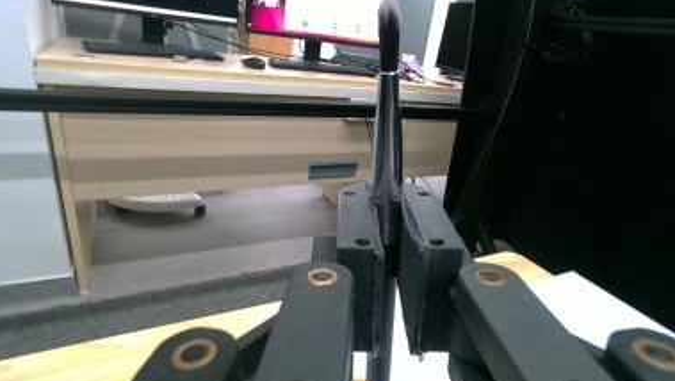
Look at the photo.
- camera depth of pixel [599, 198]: 1.28 meters
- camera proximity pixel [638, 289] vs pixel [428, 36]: Pixel [638, 289]
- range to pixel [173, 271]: 1.46 meters
